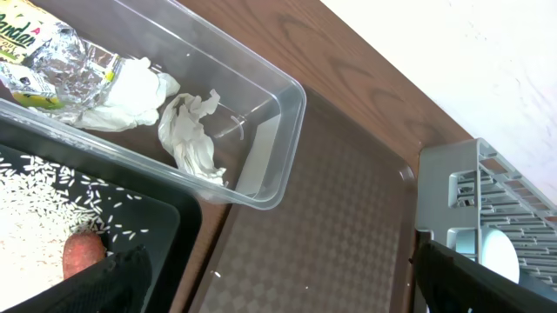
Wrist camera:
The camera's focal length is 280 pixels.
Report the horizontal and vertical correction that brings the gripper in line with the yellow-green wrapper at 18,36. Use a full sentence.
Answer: To face the yellow-green wrapper at 18,36 head-on, the hand should translate 21.7 cm to the left and 5.9 cm up.
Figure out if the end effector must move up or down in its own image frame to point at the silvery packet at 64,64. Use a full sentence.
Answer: Judging by the wrist camera, the tool tip reaches alignment with the silvery packet at 64,64 by moving up.
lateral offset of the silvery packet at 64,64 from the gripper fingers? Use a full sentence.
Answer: Lining my fingers up with the silvery packet at 64,64 takes a sideways move of 17.8 cm to the left.
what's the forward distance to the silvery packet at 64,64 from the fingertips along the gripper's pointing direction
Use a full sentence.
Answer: Moving straight along its axis, the tool tip reaches the level of the silvery packet at 64,64 after 17.0 cm.
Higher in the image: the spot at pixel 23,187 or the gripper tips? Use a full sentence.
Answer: In the image, the spot at pixel 23,187 appears higher than the gripper tips.
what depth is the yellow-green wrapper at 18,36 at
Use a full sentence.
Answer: The scene depth at the yellow-green wrapper at 18,36 is 23.3 cm.
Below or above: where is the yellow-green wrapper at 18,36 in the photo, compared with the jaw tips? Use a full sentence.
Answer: The yellow-green wrapper at 18,36 appears above the jaw tips in the photo.
